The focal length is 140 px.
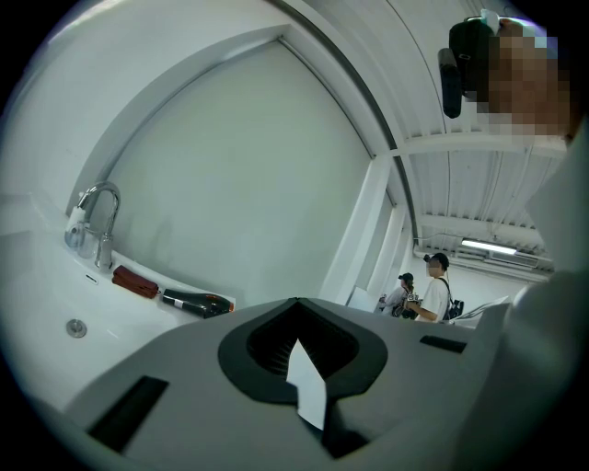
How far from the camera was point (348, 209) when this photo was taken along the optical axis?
1.29 metres

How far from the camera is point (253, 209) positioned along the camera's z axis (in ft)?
2.44

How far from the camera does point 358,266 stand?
121.0 cm

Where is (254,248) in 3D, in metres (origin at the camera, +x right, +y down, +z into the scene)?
(-0.227, 0.089, 0.774)

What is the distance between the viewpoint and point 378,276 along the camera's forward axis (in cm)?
180.4

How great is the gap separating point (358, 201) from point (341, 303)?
1019 millimetres

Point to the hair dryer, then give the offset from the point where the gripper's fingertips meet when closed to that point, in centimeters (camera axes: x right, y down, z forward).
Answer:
(195, 301), offset (-33.8, 17.5, 27.1)

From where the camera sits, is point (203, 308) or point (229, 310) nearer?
point (203, 308)

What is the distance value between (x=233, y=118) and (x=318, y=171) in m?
0.68

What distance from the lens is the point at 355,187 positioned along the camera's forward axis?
1.33 m

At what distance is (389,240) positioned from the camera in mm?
1922

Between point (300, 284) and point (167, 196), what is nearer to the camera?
point (167, 196)

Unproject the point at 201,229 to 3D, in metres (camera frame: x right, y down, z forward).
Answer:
(-0.445, -0.018, 0.594)

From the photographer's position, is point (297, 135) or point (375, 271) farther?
point (375, 271)

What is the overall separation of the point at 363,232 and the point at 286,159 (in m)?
0.91

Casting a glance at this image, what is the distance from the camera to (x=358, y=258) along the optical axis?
1.19 meters

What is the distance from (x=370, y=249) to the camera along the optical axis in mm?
1710

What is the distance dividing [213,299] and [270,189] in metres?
0.63
